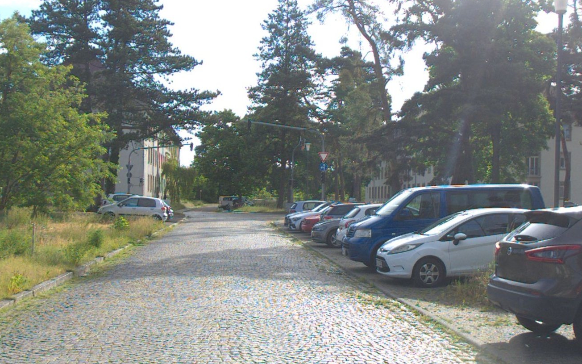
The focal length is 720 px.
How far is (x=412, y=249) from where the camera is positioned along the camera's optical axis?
14.1 meters

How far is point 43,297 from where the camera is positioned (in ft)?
38.2

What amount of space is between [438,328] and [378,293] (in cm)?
360

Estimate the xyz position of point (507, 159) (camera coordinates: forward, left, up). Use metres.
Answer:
(54.44, -16.23, 1.57)

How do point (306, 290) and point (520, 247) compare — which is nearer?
point (520, 247)

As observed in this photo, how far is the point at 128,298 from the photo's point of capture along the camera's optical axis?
1115 centimetres

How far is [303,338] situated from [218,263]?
9.59 m

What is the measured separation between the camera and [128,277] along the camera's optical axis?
47.6ft

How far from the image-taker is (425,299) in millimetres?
12198

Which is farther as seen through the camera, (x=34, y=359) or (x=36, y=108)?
(x=36, y=108)

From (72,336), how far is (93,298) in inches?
133

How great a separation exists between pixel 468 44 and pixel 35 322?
3663cm

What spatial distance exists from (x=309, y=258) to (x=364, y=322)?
10.3m

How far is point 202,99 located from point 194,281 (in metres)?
47.4

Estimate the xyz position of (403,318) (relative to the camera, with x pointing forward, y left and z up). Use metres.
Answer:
(10.35, -1.62, -1.86)

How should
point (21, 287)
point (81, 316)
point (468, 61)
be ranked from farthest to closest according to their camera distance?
point (468, 61) → point (21, 287) → point (81, 316)

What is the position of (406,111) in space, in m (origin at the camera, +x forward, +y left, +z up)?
(42.17, -6.71, 3.89)

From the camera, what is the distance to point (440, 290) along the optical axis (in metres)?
13.5

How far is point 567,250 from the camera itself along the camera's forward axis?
7792 mm

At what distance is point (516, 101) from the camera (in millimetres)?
41680

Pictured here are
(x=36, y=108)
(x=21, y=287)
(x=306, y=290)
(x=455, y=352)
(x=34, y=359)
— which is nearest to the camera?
(x=34, y=359)

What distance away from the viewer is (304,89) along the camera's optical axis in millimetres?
79498
